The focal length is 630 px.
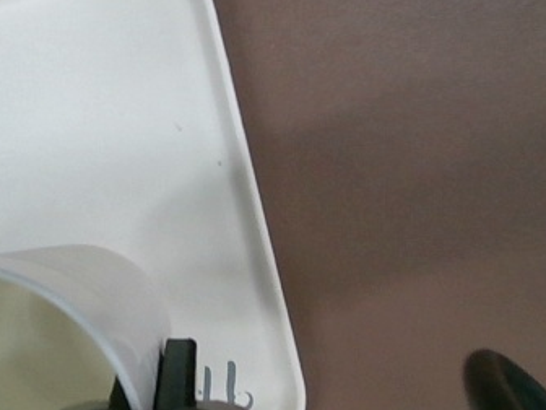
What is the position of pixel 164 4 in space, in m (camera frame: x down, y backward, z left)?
(-0.080, -0.243, 0.043)

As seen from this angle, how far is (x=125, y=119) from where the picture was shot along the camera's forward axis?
0.252 metres

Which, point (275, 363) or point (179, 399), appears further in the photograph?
point (275, 363)

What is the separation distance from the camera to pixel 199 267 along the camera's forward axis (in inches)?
10.46

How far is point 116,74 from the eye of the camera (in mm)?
248

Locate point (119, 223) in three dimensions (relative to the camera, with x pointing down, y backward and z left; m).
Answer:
(0.008, -0.260, 0.064)

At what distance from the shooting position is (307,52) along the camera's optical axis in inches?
10.03

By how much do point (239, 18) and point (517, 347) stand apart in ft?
0.588

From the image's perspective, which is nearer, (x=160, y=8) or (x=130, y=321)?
(x=130, y=321)

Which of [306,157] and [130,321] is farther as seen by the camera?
[306,157]

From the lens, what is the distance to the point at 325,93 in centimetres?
25.8

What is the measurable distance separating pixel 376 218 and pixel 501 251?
2.09 inches

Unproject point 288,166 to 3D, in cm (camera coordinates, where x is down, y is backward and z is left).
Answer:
(-1.6, -26.3, -0.6)

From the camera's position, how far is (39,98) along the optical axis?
249 mm

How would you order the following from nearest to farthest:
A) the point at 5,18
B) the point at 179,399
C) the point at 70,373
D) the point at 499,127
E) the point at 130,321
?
the point at 179,399
the point at 130,321
the point at 70,373
the point at 5,18
the point at 499,127

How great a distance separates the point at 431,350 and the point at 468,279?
34 millimetres

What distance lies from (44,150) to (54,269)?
95mm

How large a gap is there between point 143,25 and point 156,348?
13.9 centimetres

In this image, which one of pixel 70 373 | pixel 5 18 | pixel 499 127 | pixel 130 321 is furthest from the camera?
pixel 499 127

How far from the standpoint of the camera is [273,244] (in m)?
0.268

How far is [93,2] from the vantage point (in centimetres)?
24.2

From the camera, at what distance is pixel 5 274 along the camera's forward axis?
0.138m

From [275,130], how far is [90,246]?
0.091m
